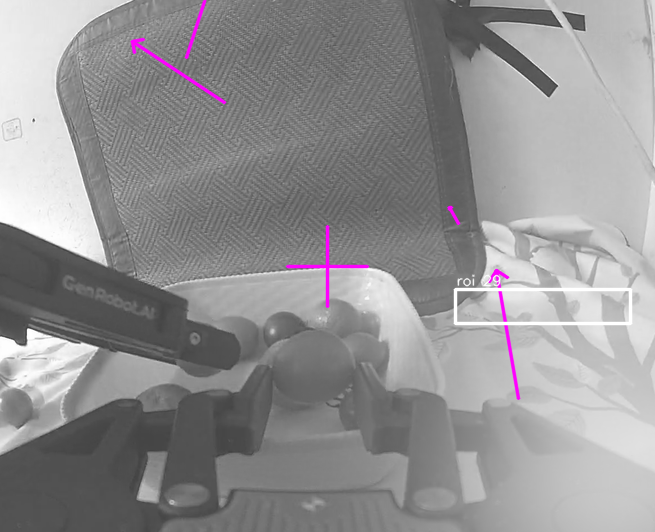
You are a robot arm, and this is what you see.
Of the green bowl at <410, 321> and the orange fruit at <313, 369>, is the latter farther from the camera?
No.
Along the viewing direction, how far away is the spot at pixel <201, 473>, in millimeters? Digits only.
61
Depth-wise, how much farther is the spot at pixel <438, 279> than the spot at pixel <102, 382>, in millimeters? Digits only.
168
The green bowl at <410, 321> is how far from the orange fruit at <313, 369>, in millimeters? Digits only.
93
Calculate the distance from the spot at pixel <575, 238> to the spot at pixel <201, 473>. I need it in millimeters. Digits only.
420
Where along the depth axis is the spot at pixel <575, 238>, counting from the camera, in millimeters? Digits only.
373
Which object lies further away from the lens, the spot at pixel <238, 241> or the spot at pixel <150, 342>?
spot at pixel <238, 241>
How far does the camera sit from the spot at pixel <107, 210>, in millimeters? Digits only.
404
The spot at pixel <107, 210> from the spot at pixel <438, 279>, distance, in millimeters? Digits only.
344
